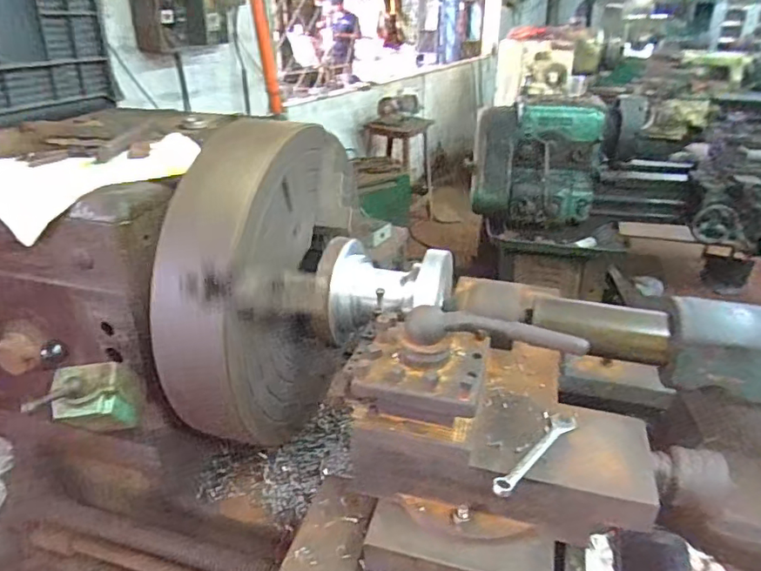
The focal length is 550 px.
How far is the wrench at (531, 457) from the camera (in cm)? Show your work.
Edges: (571, 414), (493, 493)
Real size across the line of sight: about 12.5 cm
Apparent size = sqrt((571 - 493)^2 + (493 - 414)^2) = 111 px
Distance = focal length * real size / apparent size = 550 * 12.5 / 111 = 61.9 cm
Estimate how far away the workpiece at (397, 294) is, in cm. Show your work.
Edges: (316, 272), (453, 272)
Real size across the line of sight: about 20.3 cm
Apparent size = 453 - 316 = 137 px
Distance = focal length * real size / apparent size = 550 * 20.3 / 137 = 81.5 cm
